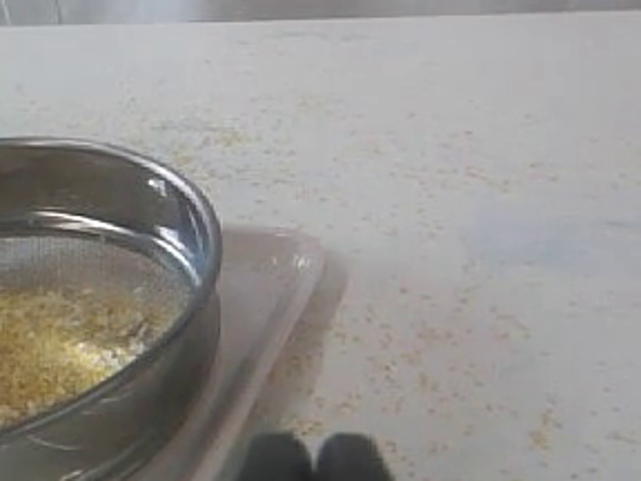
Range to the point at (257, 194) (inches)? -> 21.6
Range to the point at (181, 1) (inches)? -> 33.5
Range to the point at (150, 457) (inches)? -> 14.9
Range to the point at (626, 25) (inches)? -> 26.9
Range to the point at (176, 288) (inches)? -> 17.9
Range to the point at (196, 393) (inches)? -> 15.7
